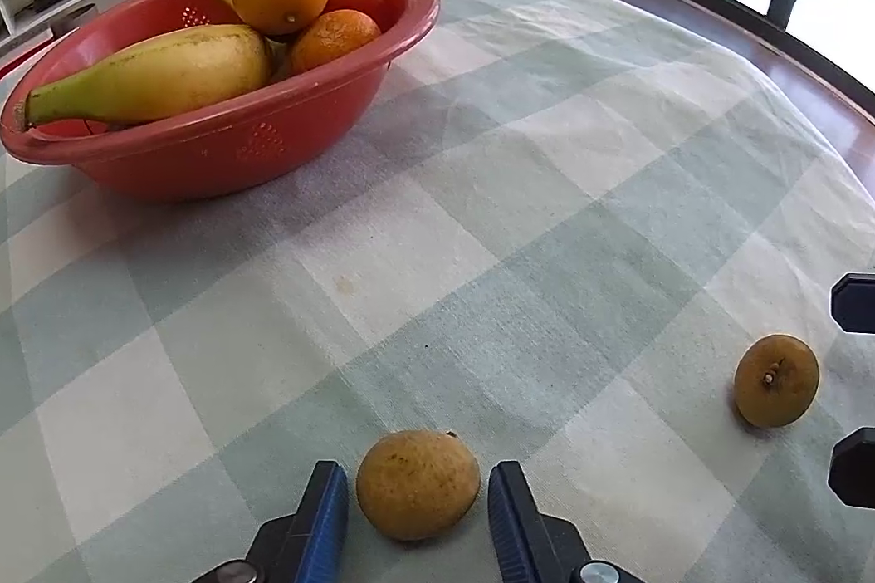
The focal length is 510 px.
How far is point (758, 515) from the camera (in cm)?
11.8
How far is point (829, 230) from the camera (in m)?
0.179
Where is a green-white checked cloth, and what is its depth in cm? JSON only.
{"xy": [60, 387], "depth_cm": 14.2}
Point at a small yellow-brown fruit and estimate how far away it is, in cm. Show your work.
Position in the image: (420, 481)
Opposite edges: (373, 524), (459, 439)
Size in pixels = sqrt((459 - 373)^2 + (524 - 439)^2) = 121 px
True size: about 2.7 cm
Distance = focal length * true size / size in pixels = 510 * 2.7 / 121 = 11.4 cm
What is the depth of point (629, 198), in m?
0.184
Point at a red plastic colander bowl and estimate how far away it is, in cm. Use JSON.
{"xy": [258, 135], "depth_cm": 15.1}
